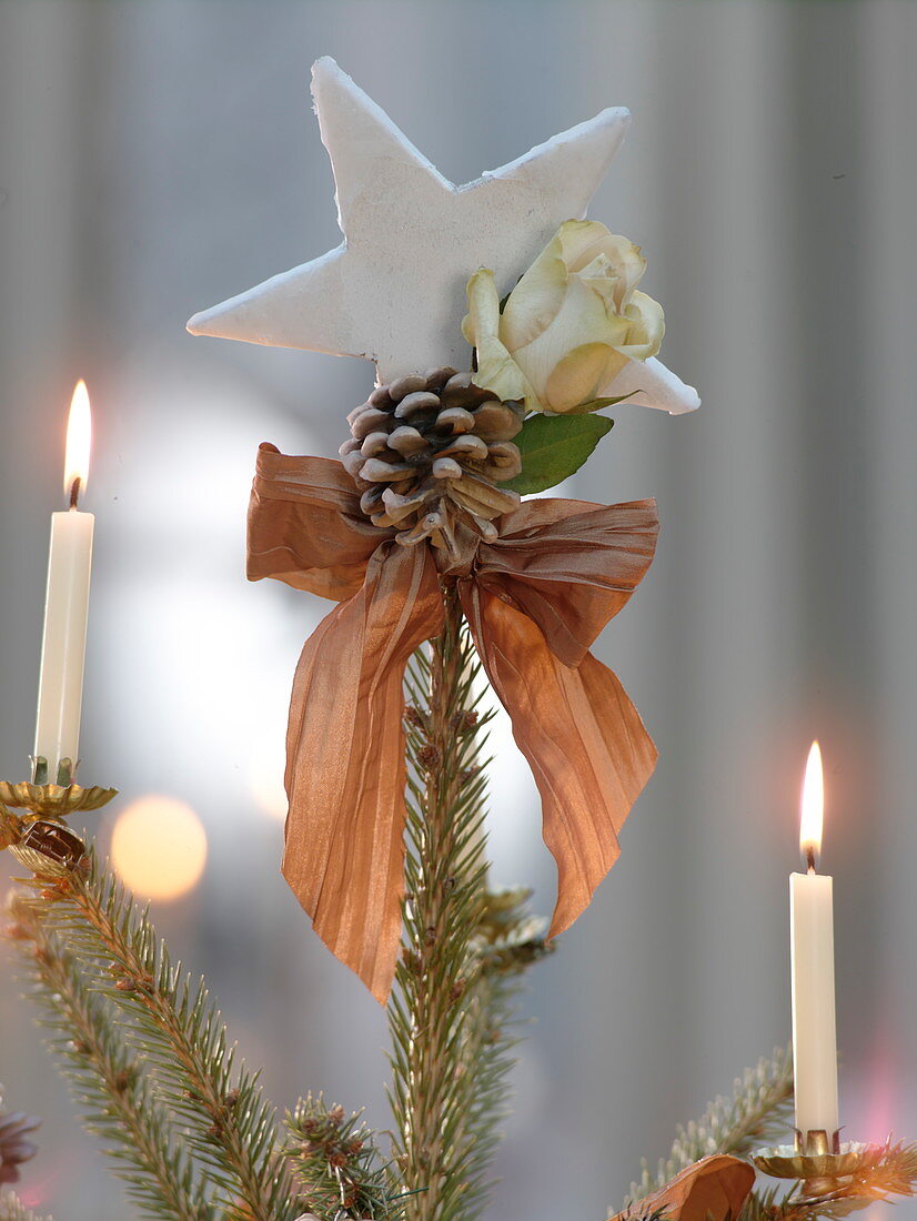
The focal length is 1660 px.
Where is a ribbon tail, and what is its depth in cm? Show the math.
Location: (356, 764)
Opposite edges: (339, 957), (382, 547)
Apparent span = sqrt((382 - 339)^2 + (957 - 547)^2) = 412 px
Real span ≈ 12.2 cm
Depth = focal length * real span / apparent span = 1660 * 12.2 / 412 = 49.2 cm
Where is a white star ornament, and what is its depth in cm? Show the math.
Location: (426, 244)
Opposite edges: (195, 314), (584, 215)
Apparent span = sqrt((584 - 195)^2 + (314 - 215)^2) = 401 px
Real span ≈ 12.2 cm
Depth = focal length * real span / apparent span = 1660 * 12.2 / 401 = 50.5 cm
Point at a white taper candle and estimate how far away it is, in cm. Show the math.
Location: (812, 974)
Opposite edges: (812, 746), (816, 1131)
Apparent span = sqrt((816 - 812)^2 + (1131 - 746)^2) = 385 px
Real span ≈ 11.3 cm
Depth = focal length * real span / apparent span = 1660 * 11.3 / 385 = 48.7 cm
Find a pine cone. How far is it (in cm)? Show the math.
Location: (434, 456)
Opposite edges: (349, 423), (516, 493)
Apparent span = sqrt((516 - 349)^2 + (493 - 423)^2) = 181 px
Real span ≈ 5.3 cm
Depth = focal length * real span / apparent span = 1660 * 5.3 / 181 = 48.6 cm
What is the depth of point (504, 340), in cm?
49.0
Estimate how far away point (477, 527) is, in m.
0.489
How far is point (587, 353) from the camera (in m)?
0.485
